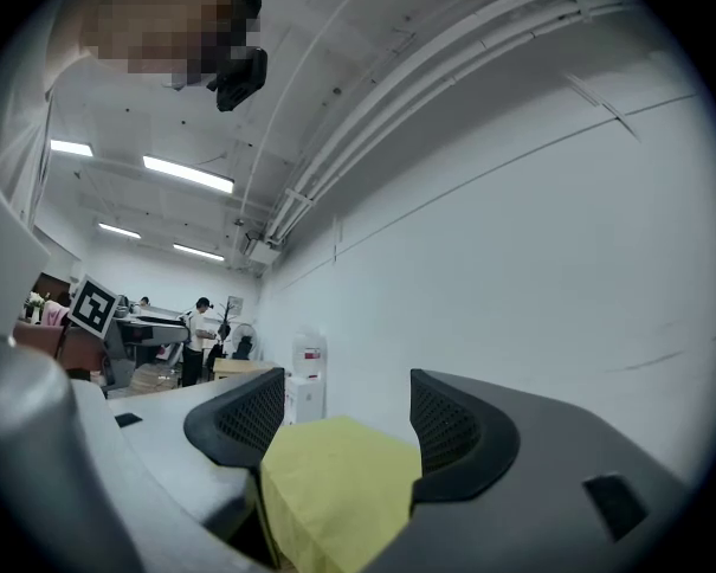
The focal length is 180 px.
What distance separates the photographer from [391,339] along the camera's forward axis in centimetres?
113.0

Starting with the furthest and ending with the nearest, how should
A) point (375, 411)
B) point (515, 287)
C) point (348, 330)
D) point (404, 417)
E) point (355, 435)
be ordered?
point (348, 330)
point (375, 411)
point (404, 417)
point (355, 435)
point (515, 287)

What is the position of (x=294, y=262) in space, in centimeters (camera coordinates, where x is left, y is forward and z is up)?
(109.9, 294.3, 41.6)

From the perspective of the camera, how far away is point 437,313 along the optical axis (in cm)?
93.4

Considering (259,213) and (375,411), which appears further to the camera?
(259,213)

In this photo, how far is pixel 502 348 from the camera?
649 millimetres

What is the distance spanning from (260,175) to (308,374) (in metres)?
2.854

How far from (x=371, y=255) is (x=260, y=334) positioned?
141.78 inches

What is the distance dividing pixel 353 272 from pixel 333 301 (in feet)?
1.220

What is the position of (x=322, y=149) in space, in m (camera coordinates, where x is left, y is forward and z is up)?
(0.288, 1.259, 1.151)

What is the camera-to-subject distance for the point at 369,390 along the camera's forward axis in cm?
115.0

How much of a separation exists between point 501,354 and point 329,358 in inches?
53.09

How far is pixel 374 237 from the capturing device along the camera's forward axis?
147.3 centimetres

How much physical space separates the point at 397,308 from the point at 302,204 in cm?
160.3

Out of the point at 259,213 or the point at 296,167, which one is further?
the point at 259,213

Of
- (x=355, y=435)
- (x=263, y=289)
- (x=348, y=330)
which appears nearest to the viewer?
(x=355, y=435)

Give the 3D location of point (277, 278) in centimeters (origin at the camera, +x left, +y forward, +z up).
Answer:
(168.6, 353.4, 15.6)

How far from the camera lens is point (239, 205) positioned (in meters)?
2.589

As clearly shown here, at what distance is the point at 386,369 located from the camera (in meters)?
1.097

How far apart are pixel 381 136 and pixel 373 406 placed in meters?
1.959

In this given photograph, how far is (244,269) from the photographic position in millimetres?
4598

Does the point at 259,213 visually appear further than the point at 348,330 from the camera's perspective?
Yes

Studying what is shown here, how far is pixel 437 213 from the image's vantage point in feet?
3.452
